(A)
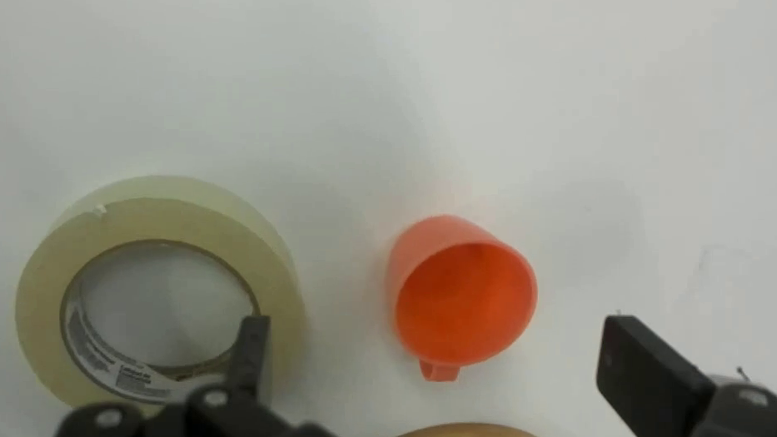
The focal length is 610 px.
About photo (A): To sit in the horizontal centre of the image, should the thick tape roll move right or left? right
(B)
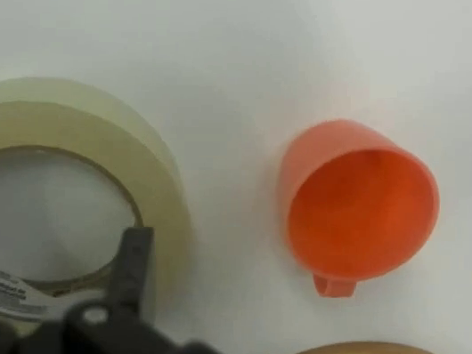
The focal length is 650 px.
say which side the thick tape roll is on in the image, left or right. left
